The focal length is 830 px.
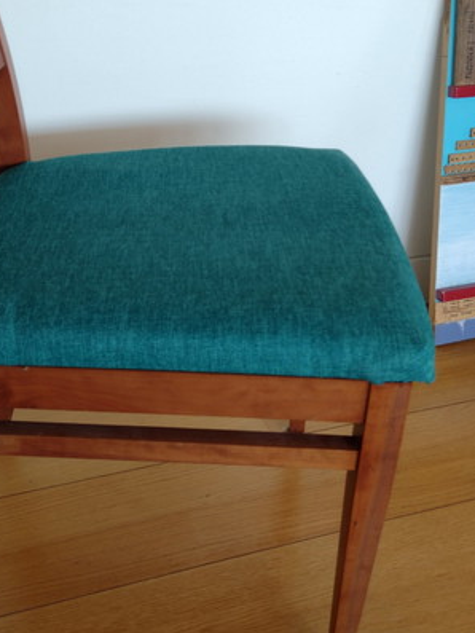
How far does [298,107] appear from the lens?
4.45 feet

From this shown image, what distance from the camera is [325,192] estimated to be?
91 cm

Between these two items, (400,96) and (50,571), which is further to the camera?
(400,96)

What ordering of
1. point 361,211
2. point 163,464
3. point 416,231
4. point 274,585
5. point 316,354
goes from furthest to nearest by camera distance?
point 416,231 → point 163,464 → point 274,585 → point 361,211 → point 316,354

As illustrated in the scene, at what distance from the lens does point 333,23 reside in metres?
1.31

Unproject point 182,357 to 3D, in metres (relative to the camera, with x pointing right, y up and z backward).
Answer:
(-0.05, -0.03, -0.72)

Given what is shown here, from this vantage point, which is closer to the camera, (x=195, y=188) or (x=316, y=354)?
(x=316, y=354)

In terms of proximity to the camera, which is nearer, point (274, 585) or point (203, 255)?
point (203, 255)

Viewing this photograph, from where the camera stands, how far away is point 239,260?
0.77 m

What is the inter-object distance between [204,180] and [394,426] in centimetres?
34

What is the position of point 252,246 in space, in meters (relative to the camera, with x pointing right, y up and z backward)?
(0.01, 0.07, -0.80)

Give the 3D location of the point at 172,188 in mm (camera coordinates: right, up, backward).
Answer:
(-72, 142, -906)

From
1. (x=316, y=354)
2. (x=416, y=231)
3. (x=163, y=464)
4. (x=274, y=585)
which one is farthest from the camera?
(x=416, y=231)

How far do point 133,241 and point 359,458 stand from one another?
0.97ft

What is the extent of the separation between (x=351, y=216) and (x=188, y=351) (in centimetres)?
25

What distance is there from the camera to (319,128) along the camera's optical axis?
4.56 ft

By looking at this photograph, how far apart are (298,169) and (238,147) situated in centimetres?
11

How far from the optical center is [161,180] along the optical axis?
92 cm

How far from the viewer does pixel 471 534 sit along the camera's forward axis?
1134 millimetres

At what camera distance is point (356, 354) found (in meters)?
0.73

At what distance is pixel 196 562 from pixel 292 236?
477mm

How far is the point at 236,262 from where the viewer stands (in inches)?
30.3

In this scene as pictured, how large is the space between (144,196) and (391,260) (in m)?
0.28
